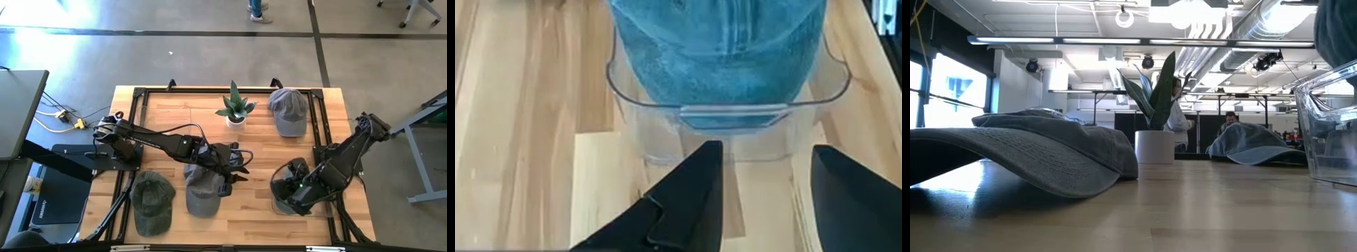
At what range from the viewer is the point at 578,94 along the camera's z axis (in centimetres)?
41.9

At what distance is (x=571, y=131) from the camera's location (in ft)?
1.31

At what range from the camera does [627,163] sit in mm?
385

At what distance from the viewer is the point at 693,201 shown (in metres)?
0.07

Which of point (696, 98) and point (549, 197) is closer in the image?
point (696, 98)

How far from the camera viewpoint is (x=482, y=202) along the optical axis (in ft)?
1.21

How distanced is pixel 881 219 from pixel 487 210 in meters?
0.35

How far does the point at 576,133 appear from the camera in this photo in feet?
1.31

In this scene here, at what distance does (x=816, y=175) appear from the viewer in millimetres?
99

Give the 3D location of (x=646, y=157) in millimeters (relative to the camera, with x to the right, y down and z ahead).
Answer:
(-25, 26, 386)

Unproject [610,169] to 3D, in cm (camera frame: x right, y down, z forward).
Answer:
(-5.4, 3.5, 38.2)

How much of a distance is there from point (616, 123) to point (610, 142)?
0.02 meters

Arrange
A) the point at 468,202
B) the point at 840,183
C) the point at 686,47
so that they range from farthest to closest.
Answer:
the point at 468,202 → the point at 686,47 → the point at 840,183

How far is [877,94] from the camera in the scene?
0.42 meters

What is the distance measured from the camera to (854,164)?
89 mm

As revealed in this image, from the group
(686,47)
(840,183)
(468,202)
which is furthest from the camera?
(468,202)

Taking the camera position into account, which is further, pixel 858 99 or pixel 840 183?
pixel 858 99

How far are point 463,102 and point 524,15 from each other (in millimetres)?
110

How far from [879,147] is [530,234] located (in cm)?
30.3

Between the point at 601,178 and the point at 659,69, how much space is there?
0.471 feet

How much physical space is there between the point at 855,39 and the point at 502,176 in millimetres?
367

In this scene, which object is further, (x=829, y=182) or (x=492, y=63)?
(x=492, y=63)

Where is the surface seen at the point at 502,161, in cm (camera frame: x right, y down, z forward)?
(-14.1, 2.8, 38.5)
